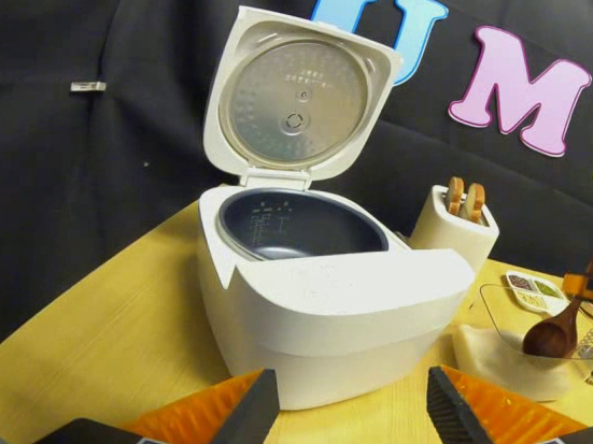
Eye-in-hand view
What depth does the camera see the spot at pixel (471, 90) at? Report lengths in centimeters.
66.6 cm
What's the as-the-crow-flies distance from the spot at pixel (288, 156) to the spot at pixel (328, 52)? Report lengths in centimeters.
16.8 cm
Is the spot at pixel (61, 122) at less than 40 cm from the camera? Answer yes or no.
no
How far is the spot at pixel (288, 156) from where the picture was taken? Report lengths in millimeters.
464 mm
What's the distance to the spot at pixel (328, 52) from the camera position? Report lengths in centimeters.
37.3 cm
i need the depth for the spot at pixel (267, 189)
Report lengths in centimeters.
45.7 cm
